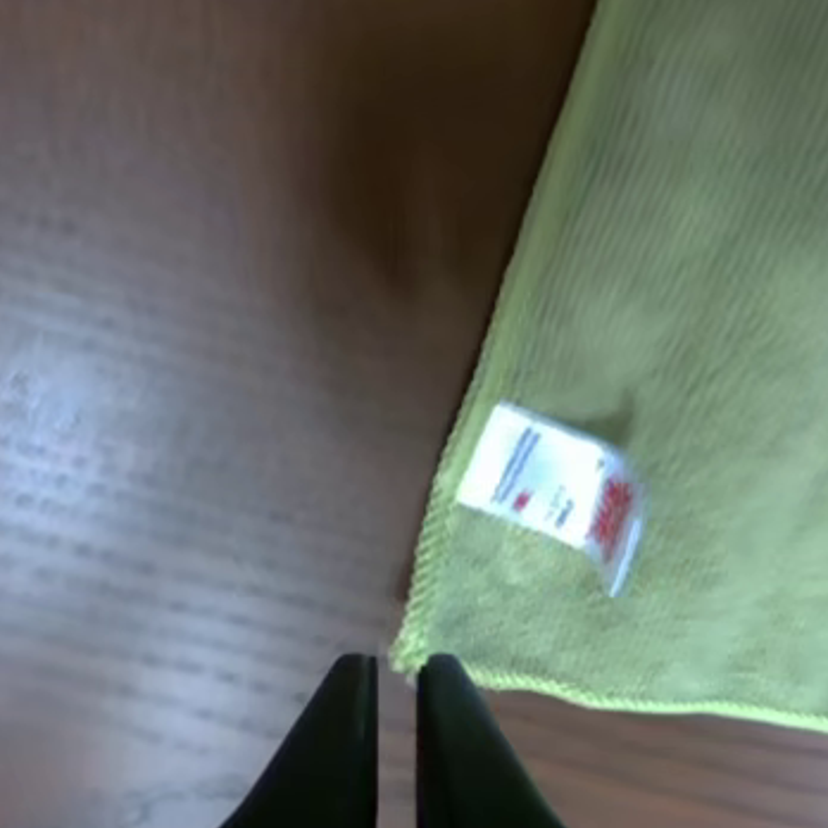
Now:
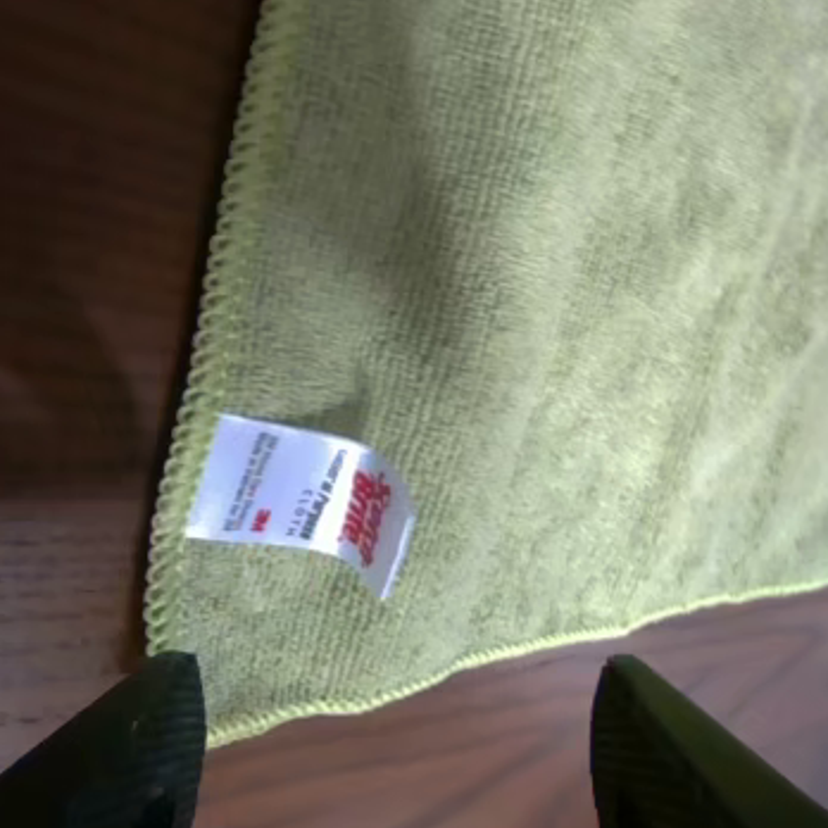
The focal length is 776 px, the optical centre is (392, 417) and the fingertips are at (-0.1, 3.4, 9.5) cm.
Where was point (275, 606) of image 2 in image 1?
[527, 583]
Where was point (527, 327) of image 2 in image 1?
[804, 379]
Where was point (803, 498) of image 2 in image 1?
out of view
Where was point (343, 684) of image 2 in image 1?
[578, 674]
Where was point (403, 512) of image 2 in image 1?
[635, 517]
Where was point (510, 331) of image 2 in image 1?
[781, 380]
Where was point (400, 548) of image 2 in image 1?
[629, 550]
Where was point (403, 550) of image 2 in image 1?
[632, 553]
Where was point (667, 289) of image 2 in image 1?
out of view
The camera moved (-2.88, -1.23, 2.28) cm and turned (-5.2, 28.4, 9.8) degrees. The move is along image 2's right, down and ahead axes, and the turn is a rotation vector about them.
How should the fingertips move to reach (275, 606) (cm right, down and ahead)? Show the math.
Same point in image 1: (527, 583)
Lens distortion: small
Without the rotation = (527, 583) rotated by (5.2, -28.4, -9.8) degrees = (156, 522)
Disparity in x = 156 - 275 = -119 px
Pixels from centre = 156 - 392 = -236 px
Depth = (focal length * move right - pixels from centre * move ahead) / disparity = (776 * (-2.88) - (-236) * 2.28) / (-119) = (-2234.88 - (-538.08)) / (-119) = -1696.8 / (-119) = 14.3 cm
Right of the camera = (x - centre x) * depth / focal length = (275 - 392) * 14.3 / 776 = -2.2 cm
Down from the camera = (y - centre y) * depth / focal length = (606 - 417) * 14.3 / 776 = 3.5 cm
From the fingertips = (right, down, depth) - fingertips = (-2.2, 3.5, 14.3) - (-0.1, 3.4, 9.5) = (-2.1, 0.1, 4.8) cm
Is that point where the fingertips would close? no
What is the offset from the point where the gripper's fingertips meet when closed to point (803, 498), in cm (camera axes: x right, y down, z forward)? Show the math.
Same point in image 1: out of view, so can't triangulate
Depth ≈ 27.6 cm
Right of the camera = (x - centre x) * depth / focal length = (803 - 392) * 27.6 / 776 = 14.6 cm
Down from the camera = (y - centre y) * depth / focal length = (498 - 417) * 27.6 / 776 = 2.9 cm
From the fingertips = (right, down, depth) - fingertips = (14.6, 2.9, 27.6) - (-0.1, 3.4, 9.5) = (14.7, -0.5, 18.1) cm
Is that point where the fingertips would close? no
